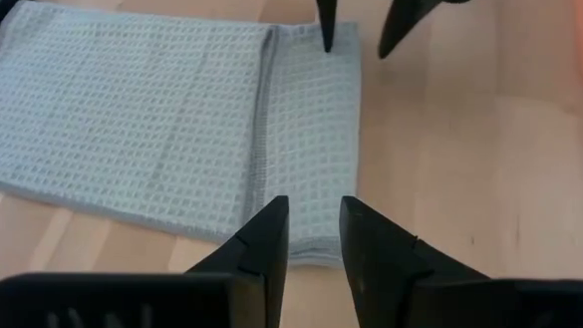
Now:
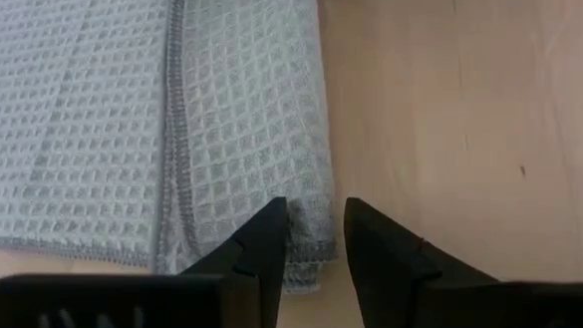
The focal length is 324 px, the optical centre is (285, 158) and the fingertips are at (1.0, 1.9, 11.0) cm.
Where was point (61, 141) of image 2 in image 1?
[175, 154]
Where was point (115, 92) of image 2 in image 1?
[217, 128]
